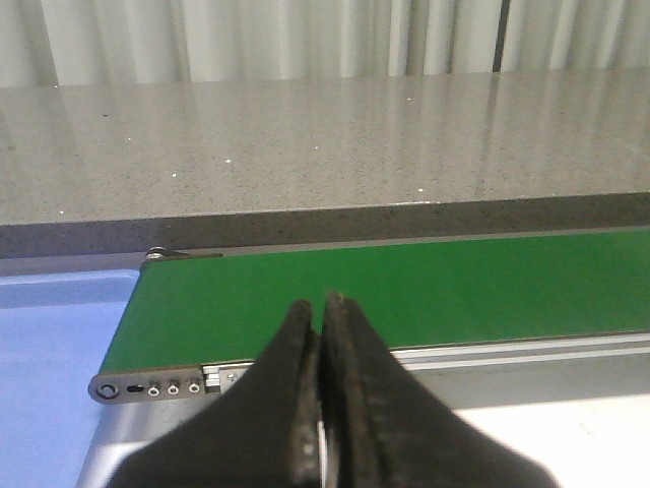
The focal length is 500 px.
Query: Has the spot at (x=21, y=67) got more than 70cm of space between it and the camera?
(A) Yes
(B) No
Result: A
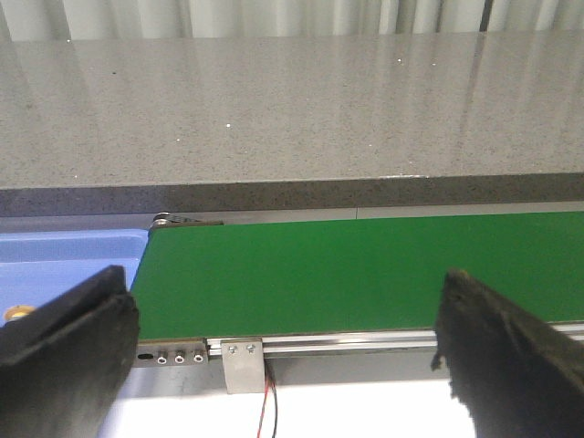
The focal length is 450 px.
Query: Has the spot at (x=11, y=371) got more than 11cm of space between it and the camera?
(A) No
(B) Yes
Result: A
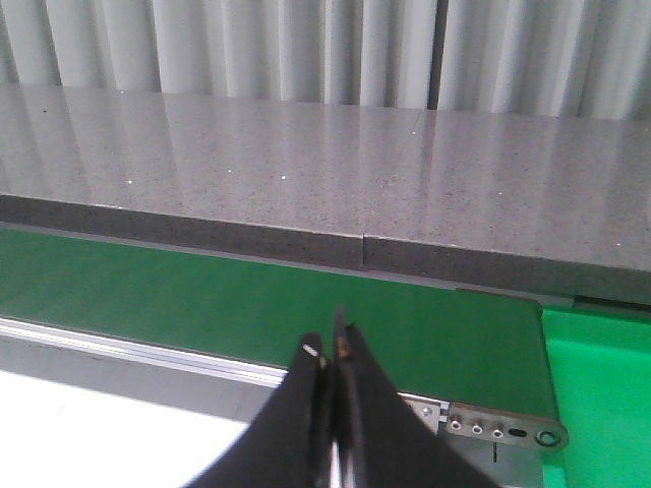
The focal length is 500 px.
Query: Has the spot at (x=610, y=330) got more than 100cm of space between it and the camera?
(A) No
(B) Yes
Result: A
